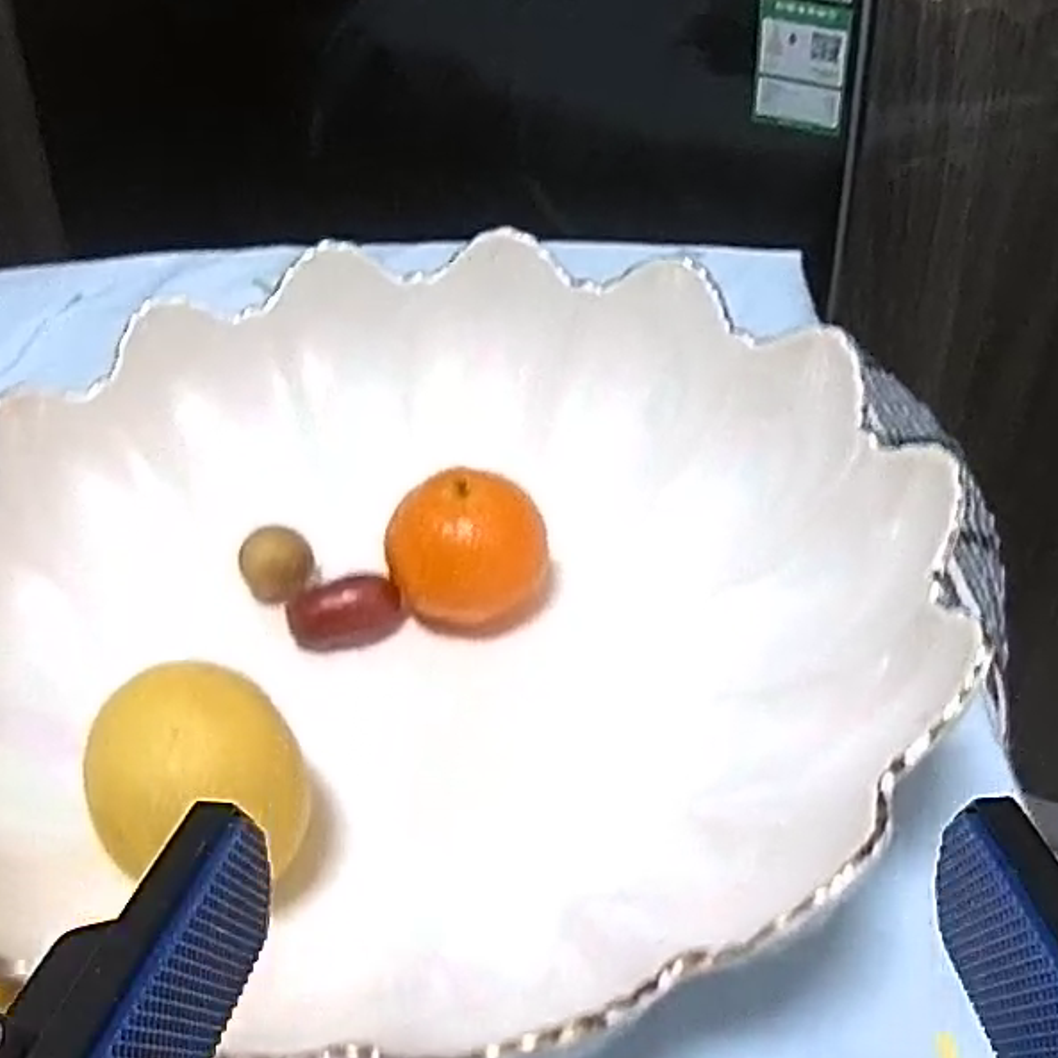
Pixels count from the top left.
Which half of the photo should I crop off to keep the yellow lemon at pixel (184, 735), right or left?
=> right
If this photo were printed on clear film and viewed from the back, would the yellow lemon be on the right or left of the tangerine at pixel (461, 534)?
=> right
